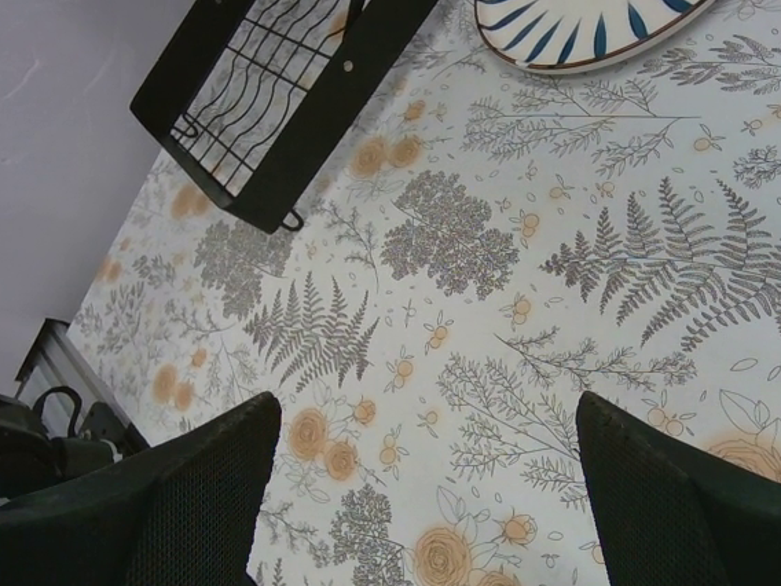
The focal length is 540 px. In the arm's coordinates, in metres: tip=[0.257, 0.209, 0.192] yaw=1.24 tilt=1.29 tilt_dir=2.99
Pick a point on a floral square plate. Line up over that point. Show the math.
Floral square plate: pixel (554, 36)
Going straight down, the gripper lands at: (607, 470)
Offset right in the picture ≈ 0.003 m
Offset up in the picture ≈ 0.297 m
Picture right, in the arm's axes = (cos(yaw), sin(yaw)) = (cos(1.24), sin(1.24)) = (0.325, 0.946)
Picture up, in the arm's axes = (-sin(yaw), cos(yaw)) = (-0.946, 0.325)
Move = offset right · picture right + offset up · picture up = 0.003 · (0.325, 0.946) + 0.297 · (-0.946, 0.325) = (-0.280, 0.099) m
New position = tip + move = (0.257, 0.209) + (-0.280, 0.099) = (-0.023, 0.308) m
Distance to move = √((-0.280)² + 0.099²) = 0.297 m
Lined up before moving (within 0.02 m)? 0.297 ≥ 0.02, so no
